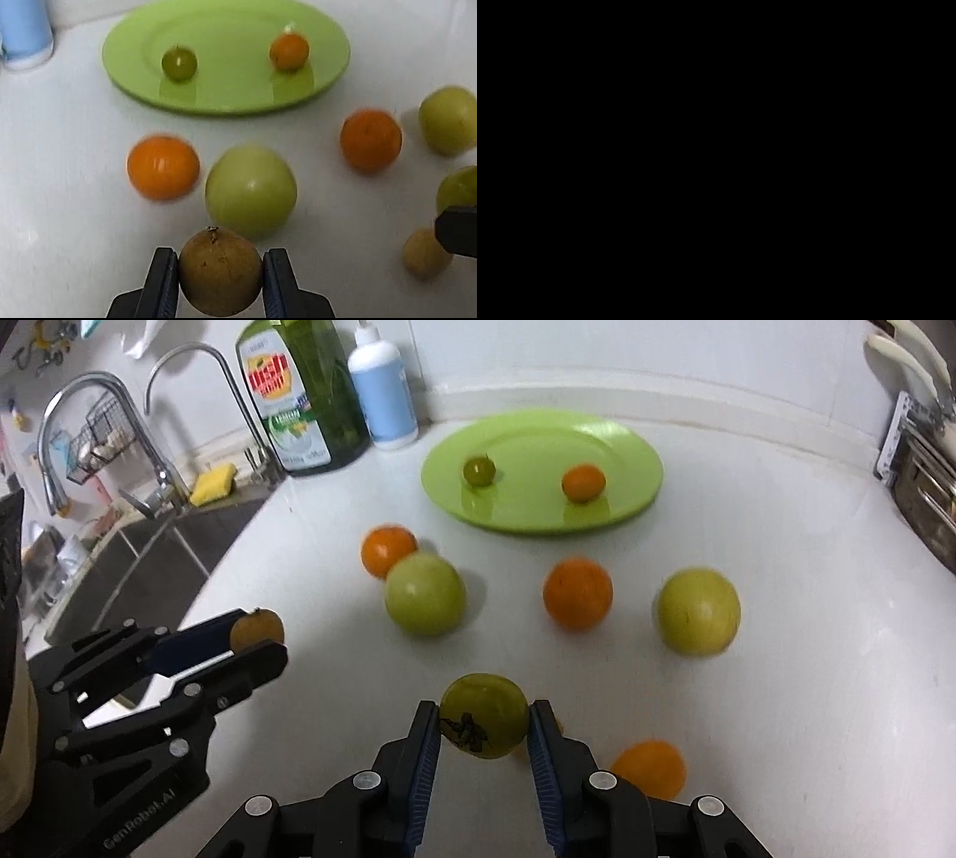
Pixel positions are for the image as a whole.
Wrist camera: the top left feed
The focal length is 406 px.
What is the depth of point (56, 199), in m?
0.246
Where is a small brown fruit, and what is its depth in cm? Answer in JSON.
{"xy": [219, 280], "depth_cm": 10.9}
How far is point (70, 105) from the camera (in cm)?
31.8
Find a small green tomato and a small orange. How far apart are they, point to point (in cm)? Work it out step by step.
Small green tomato: pixel (179, 63), depth ≈ 31.2 cm
Small orange: pixel (289, 53), depth ≈ 31.7 cm
Difference in the image plane ≈ 8.9 cm
Depth difference = 31.7 - 31.2 = 0.5 cm
Total distance = √(difference in the image plane² + depth difference²) = √(8.9² + 0.5²) = 8.9 cm
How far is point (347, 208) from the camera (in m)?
0.236
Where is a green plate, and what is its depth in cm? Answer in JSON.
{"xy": [225, 99], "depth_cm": 29.6}
